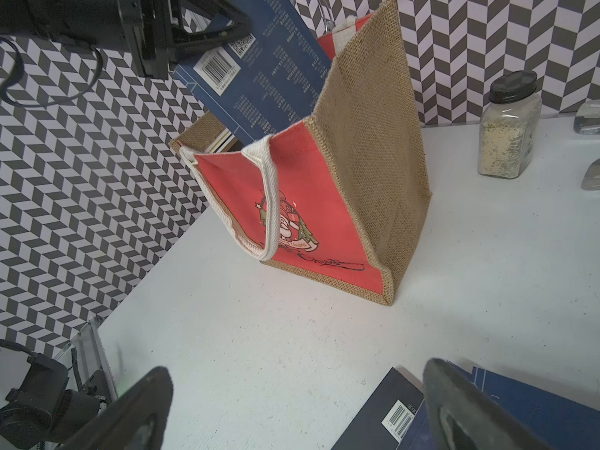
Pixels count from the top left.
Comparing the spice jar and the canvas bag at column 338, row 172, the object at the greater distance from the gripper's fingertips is the spice jar.
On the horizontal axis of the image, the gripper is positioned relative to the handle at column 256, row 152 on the right.
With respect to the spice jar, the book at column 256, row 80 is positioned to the left in the frame.
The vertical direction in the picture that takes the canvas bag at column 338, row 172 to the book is up.
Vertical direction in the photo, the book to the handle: down.
